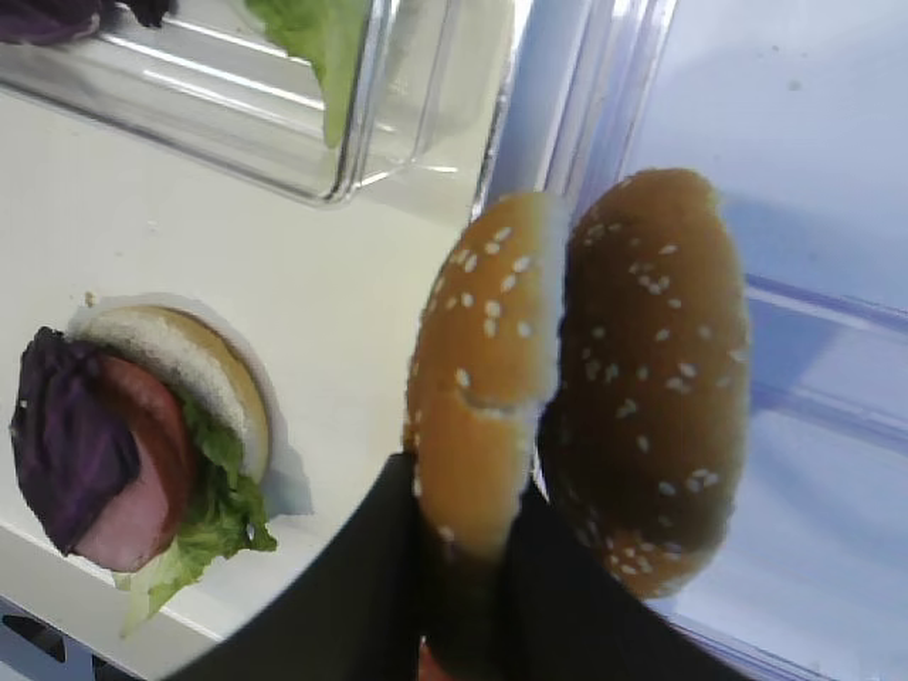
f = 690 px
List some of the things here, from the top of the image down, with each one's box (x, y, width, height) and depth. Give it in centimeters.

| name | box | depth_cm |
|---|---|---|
| green lettuce leaf | [245, 0, 125, 148] | 18.6 |
| clear plastic container | [0, 0, 458, 206] | 22.8 |
| clear plastic container | [543, 0, 365, 681] | 17.3 |
| clear plastic container | [0, 0, 532, 678] | 23.5 |
| purple cabbage leaf | [10, 328, 130, 227] | 22.7 |
| pink ham slice | [75, 358, 121, 215] | 23.1 |
| green lettuce leaf | [114, 393, 163, 244] | 24.8 |

